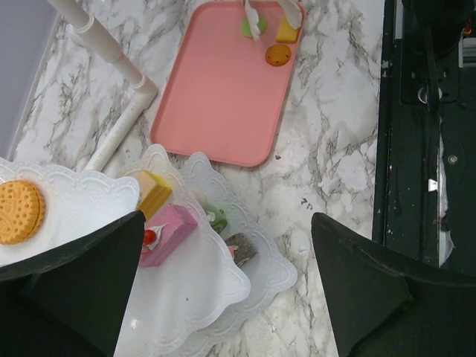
What sign is the orange biscuit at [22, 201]'s horizontal offset from centre if rightward counts as positive, positive or negative? Answer: Negative
The orange biscuit should sit in the middle of the final image. Trimming is not allowed, only adding canvas: which side, right or left? Answer: Left
